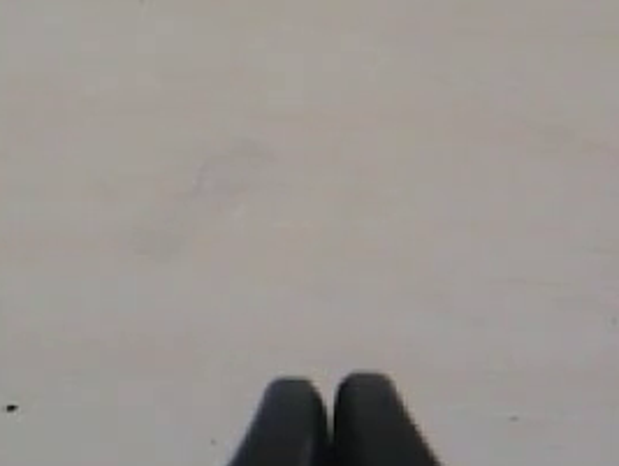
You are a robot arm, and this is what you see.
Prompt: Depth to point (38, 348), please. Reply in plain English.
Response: Roughly 14.5 inches from the viewpoint.

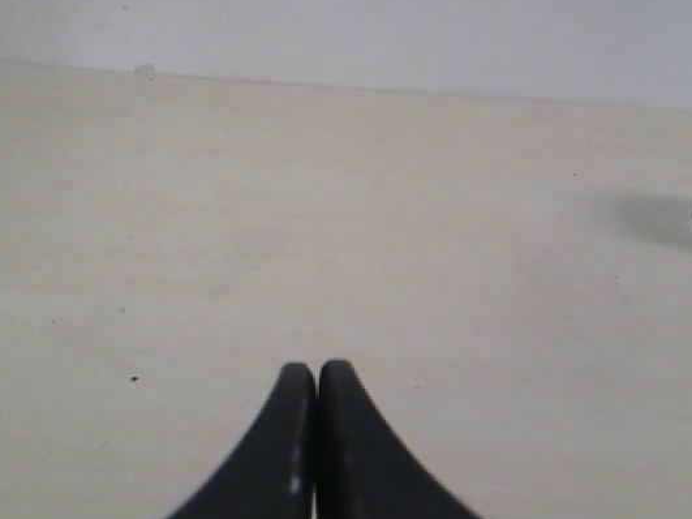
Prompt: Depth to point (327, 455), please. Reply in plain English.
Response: Roughly 3.7 inches from the viewpoint.

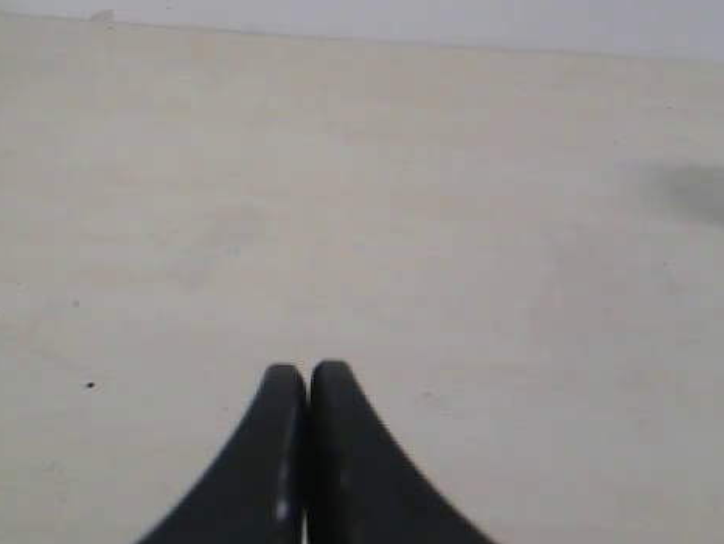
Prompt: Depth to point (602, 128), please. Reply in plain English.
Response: Roughly 22.4 inches from the viewpoint.

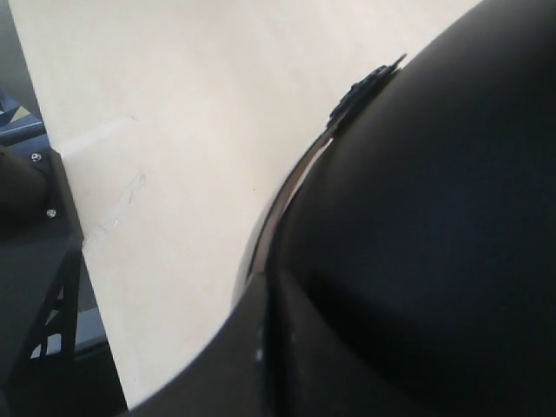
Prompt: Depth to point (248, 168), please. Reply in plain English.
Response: Roughly 18.6 inches from the viewpoint.

